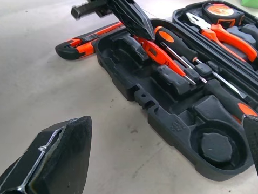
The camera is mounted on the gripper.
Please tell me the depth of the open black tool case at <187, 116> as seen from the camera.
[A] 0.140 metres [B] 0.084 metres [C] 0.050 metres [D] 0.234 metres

[D] 0.234 metres

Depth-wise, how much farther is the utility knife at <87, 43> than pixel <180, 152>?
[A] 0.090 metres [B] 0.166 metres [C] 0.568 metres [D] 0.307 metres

[A] 0.090 metres

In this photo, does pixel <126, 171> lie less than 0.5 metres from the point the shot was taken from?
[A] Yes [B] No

[A] Yes

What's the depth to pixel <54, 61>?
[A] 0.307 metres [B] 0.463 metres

[A] 0.307 metres

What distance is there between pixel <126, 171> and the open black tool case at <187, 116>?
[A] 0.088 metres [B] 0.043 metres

[A] 0.088 metres

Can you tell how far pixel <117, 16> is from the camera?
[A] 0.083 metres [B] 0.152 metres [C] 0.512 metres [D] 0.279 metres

[D] 0.279 metres

